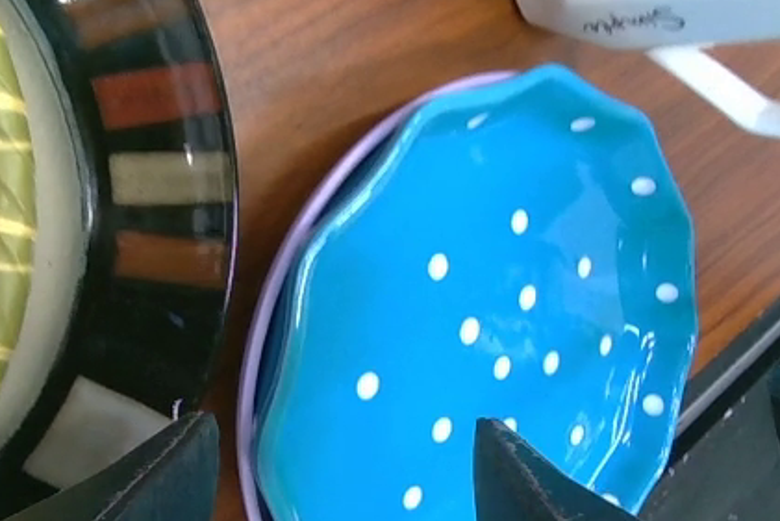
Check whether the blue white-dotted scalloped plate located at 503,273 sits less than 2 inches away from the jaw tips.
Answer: no
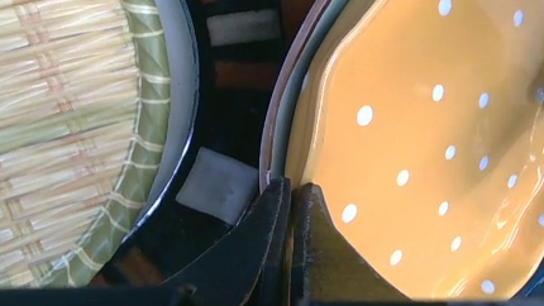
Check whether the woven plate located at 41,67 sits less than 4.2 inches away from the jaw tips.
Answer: yes
